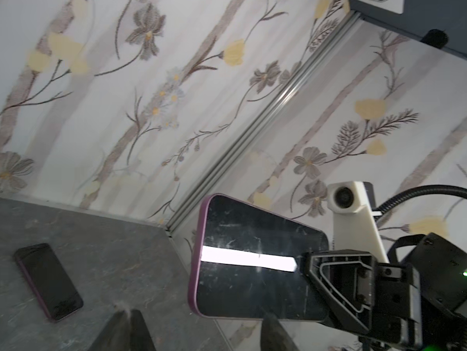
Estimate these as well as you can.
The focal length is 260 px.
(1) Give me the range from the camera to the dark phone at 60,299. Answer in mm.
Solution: 469 mm, roughly.
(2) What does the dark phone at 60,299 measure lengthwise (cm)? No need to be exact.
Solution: 14 cm, roughly.
